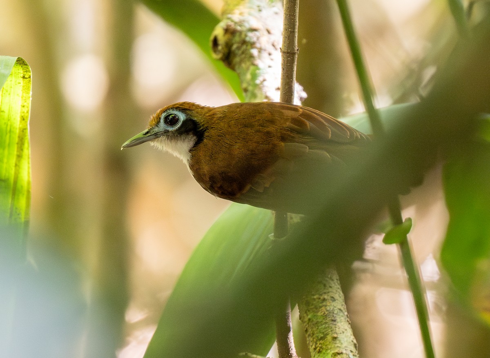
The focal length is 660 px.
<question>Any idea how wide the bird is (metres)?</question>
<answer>0.048 meters</answer>
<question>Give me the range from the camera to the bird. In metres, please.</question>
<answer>0.301 meters</answer>
